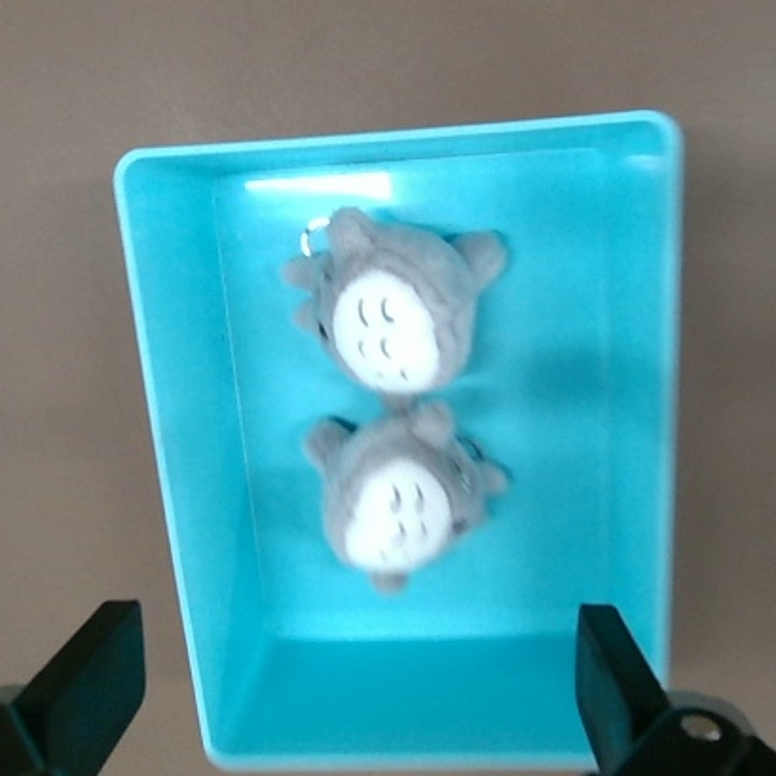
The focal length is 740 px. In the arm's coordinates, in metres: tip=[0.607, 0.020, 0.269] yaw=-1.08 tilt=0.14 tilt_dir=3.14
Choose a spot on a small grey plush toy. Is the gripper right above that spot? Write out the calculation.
Small grey plush toy: pixel (406, 492)
Spot straight below the gripper: (416, 396)
Error right in the picture ≈ -0.005 m
Error up in the picture ≈ -0.047 m
Picture right, in the arm's axes = (cos(yaw), sin(yaw)) = (cos(-1.08), sin(-1.08)) = (0.471, -0.882)
Picture up, in the arm's axes = (-sin(yaw), cos(yaw)) = (0.882, 0.471)
Move = error right * picture right + error up * picture up = -0.005 * (0.471, -0.882) + (-0.047) * (0.882, 0.471) = (-0.044, -0.018) m
Goal = tip + move = (0.607, 0.020) + (-0.044, -0.018) = (0.563, 0.002) m
Distance to move = sqrt((-0.044)^2 + (-0.018)^2) = 0.048 m
Lined up (within 0.02 m)? 0.048 >= 0.02, so no
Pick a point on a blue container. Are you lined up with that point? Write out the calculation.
Blue container: pixel (321, 672)
Spot straight below the gripper: (416, 396)
Error right in the picture ≈ -0.064 m
Error up in the picture ≈ -0.186 m
Picture right, in the arm's axes = (cos(yaw), sin(yaw)) = (cos(-1.08), sin(-1.08)) = (0.471, -0.882)
Picture up, in the arm's axes = (-sin(yaw), cos(yaw)) = (0.882, 0.471)
Move = error right * picture right + error up * picture up = -0.064 * (0.471, -0.882) + (-0.186) * (0.882, 0.471) = (-0.194, -0.031) m
Goal = tip + move = (0.607, 0.020) + (-0.194, -0.031) = (0.413, -0.011) m
Distance to move = sqrt((-0.194)^2 + (-0.031)^2) = 0.196 m
Lined up (within 0.02 m)? 0.196 >= 0.02, so no
